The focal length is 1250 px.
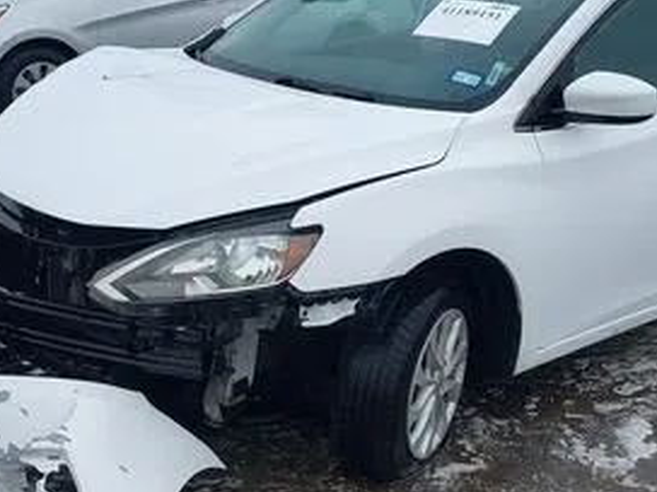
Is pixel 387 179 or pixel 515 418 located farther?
pixel 515 418

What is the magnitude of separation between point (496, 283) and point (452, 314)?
0.21 m

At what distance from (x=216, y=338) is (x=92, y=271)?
39cm

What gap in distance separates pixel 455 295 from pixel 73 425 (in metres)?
1.33

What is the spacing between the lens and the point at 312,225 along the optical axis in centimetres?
347

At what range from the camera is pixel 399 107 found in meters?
4.06

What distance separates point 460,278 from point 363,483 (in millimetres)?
719

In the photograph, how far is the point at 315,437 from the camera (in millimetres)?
4267

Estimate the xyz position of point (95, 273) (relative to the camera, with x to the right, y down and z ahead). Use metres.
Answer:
(-0.64, 0.08, 3.47)

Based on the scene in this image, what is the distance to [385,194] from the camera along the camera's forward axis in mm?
3624

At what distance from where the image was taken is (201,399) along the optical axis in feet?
11.7

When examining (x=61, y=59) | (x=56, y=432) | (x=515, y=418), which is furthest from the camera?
(x=61, y=59)

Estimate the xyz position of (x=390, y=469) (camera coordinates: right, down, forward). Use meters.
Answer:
(0.19, 0.69, 3.83)

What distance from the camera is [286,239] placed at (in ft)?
11.3

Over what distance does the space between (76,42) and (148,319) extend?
5521 millimetres

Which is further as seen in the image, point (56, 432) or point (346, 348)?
point (346, 348)

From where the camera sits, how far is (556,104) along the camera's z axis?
4140mm

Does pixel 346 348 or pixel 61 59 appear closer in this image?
pixel 346 348

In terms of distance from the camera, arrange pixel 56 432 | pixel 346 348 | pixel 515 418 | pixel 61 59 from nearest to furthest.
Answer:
pixel 56 432, pixel 346 348, pixel 515 418, pixel 61 59

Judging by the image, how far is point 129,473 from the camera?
321cm

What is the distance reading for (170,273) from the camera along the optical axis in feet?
11.1

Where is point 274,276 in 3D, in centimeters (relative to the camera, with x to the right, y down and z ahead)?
(-15, 8, 342)

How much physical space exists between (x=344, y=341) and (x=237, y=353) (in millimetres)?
346
